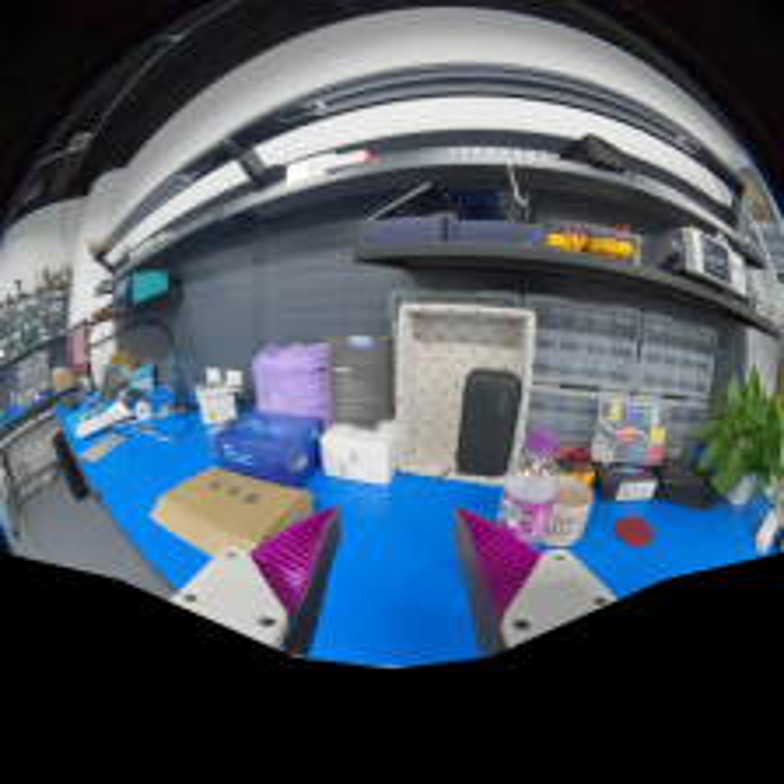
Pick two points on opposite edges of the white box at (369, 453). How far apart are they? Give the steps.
Actual span ≈ 15.5 cm
Opposite edges: (323, 453), (397, 453)
Apparent span = 397 - 323 = 74 px
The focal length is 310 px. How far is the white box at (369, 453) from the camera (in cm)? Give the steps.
Depth = focal length × actual span / apparent span = 310 × 15.5 / 74 = 64.9 cm
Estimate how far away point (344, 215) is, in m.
0.792
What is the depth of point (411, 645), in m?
0.256
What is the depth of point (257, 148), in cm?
72.5
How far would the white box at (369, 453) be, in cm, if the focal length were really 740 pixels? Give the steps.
Depth = focal length × actual span / apparent span = 740 × 15.5 / 74 = 155.0 cm
